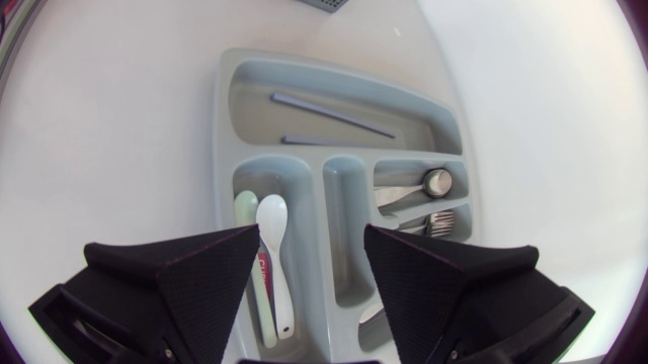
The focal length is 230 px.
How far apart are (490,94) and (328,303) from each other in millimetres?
645

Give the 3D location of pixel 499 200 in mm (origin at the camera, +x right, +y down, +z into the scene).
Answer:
(497, 82, 468)

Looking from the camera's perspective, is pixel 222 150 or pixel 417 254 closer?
pixel 417 254

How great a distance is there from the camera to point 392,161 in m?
0.22

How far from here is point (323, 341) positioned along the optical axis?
152 mm

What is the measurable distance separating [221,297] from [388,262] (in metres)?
0.07

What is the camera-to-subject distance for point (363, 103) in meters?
0.27

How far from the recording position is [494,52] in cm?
42.9

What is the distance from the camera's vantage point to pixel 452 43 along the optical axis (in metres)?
0.54

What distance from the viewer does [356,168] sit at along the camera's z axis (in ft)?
0.64

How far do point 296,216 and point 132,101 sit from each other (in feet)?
0.54

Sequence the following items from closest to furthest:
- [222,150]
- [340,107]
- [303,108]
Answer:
[222,150] → [303,108] → [340,107]

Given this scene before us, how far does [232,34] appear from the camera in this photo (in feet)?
0.63

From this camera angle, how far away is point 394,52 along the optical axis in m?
0.36

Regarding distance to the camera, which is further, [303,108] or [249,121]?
[303,108]

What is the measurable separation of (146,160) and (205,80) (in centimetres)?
8.4

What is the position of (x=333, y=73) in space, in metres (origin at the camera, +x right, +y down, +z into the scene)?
(0.018, -0.090, 0.200)

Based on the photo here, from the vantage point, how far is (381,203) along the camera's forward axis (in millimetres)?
252

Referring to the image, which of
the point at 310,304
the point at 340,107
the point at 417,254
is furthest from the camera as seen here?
the point at 340,107

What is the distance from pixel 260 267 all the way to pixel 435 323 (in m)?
0.14

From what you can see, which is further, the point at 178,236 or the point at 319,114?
the point at 319,114

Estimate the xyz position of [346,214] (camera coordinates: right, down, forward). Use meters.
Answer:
(0.029, 0.040, 0.202)

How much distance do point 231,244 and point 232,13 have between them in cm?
23.6
